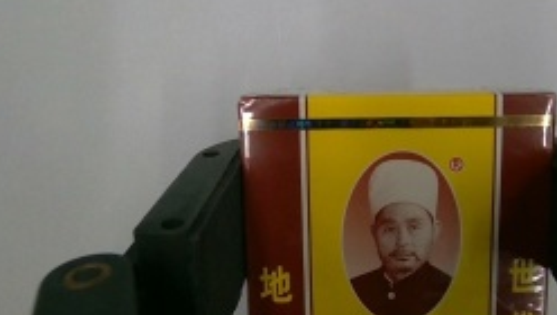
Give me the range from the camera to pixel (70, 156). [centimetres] Looks like 13.8cm.
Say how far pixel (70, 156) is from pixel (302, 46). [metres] The distance is about 0.068m.
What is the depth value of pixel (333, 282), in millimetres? It's 89mm away.
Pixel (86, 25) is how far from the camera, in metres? About 0.139m from the camera.
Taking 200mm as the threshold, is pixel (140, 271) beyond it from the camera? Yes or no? no
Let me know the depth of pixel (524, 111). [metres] Roughly 0.080m.
